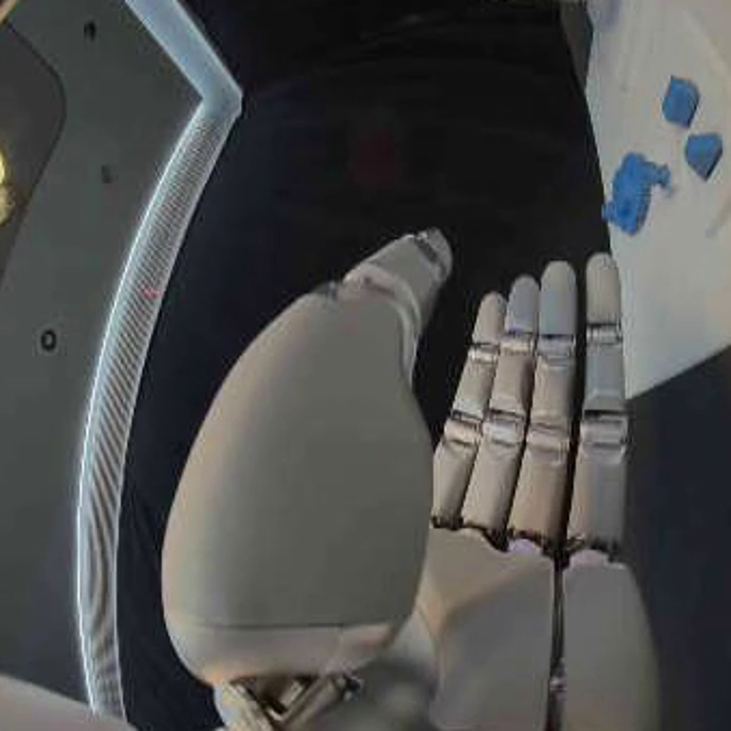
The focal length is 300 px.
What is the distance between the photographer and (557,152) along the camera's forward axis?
0.661 metres

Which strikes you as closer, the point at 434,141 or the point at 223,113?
the point at 434,141

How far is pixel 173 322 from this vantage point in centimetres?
114.7

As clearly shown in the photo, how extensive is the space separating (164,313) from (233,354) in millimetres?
573

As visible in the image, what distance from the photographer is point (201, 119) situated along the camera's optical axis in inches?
49.71

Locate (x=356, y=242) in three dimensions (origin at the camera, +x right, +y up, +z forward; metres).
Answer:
(-0.029, 0.291, 0.850)

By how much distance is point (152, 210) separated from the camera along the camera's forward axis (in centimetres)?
113.5

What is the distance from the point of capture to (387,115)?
92.8 cm

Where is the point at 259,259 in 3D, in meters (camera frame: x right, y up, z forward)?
(-0.379, 0.297, 0.999)

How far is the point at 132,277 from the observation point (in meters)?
1.091

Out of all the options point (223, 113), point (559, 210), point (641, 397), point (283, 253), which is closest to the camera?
point (641, 397)

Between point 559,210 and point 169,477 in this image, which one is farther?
point 169,477

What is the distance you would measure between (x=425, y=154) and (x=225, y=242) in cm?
82.6

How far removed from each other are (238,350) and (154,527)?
0.655 m

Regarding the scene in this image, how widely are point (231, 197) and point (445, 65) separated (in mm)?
1001

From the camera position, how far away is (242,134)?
4.301ft

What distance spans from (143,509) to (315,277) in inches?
39.94

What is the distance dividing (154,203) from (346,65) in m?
1.037

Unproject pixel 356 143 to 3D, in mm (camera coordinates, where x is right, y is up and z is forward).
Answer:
(-43, 636, 951)

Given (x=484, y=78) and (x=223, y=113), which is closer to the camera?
(x=484, y=78)

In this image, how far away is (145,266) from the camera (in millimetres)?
1134

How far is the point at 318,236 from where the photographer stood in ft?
3.002

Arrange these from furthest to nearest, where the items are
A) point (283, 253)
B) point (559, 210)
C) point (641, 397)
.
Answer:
point (283, 253) → point (559, 210) → point (641, 397)
